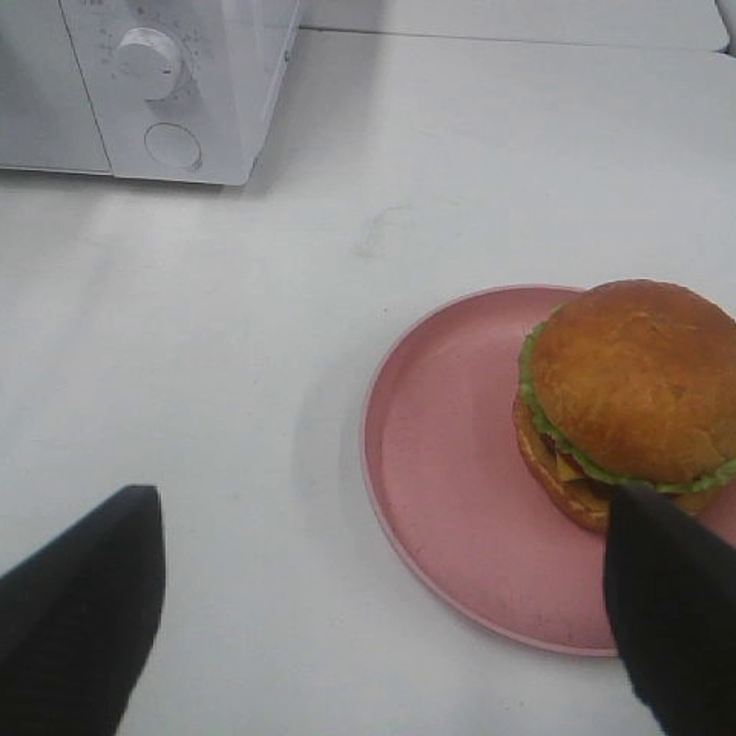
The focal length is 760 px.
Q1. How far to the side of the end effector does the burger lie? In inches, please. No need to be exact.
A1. right by 4 inches

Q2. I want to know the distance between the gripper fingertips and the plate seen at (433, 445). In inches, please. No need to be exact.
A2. about 11 inches

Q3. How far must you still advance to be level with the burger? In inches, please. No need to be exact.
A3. about 8 inches

